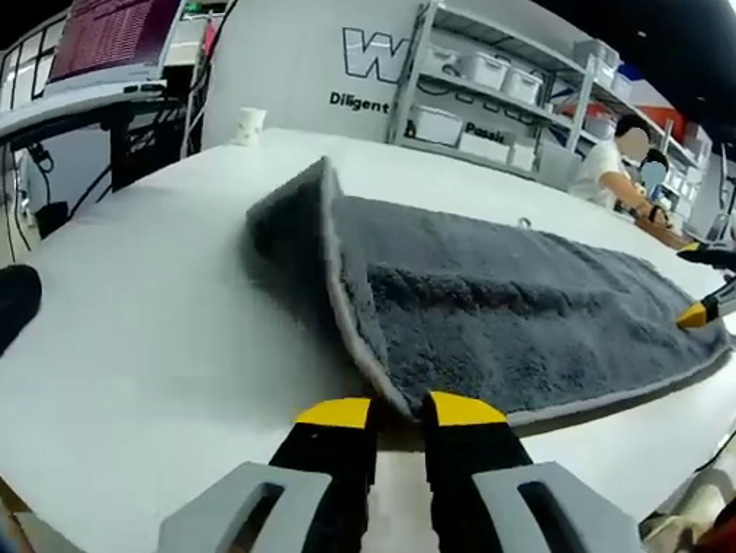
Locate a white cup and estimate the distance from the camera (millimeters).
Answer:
(248, 124), 590 millimeters

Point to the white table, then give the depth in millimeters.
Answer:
(145, 347), 131 millimeters

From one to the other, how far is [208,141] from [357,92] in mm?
1410

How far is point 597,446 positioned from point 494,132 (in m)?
3.133

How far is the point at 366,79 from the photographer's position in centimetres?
231.3

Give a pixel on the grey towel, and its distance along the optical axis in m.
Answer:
(507,311), 0.206 m

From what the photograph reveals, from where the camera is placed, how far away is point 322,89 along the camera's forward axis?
2.320 meters

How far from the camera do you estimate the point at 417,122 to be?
221.9cm

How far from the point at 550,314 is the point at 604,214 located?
1.099m

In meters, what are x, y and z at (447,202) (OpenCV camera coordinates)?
(0.126, -0.118, 0.469)

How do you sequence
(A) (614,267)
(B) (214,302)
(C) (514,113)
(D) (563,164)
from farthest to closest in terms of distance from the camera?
(C) (514,113), (D) (563,164), (A) (614,267), (B) (214,302)

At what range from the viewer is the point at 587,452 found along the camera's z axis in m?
0.111

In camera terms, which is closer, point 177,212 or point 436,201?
point 177,212

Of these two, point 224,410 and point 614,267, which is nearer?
point 224,410

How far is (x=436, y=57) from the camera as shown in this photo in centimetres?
184.2

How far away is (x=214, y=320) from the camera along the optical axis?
162 millimetres

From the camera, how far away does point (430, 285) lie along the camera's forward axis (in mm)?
201

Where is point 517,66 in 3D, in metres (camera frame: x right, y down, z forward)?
(1.428, -2.068, 2.239)

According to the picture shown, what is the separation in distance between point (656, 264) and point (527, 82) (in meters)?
2.106

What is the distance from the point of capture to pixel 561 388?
0.488ft
